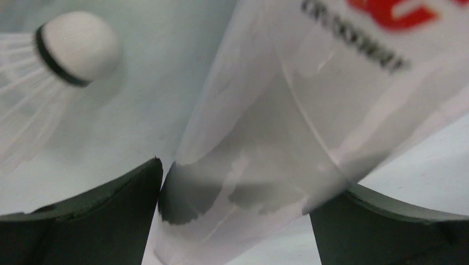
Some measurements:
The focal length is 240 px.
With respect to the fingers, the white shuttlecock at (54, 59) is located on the left.
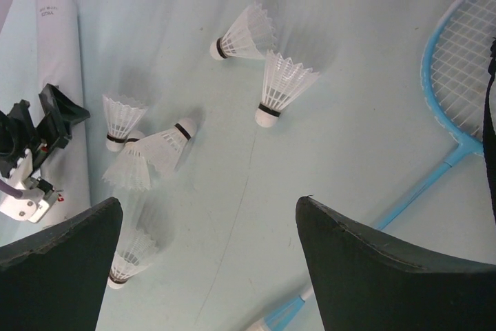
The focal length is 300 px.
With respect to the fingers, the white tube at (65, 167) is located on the left.
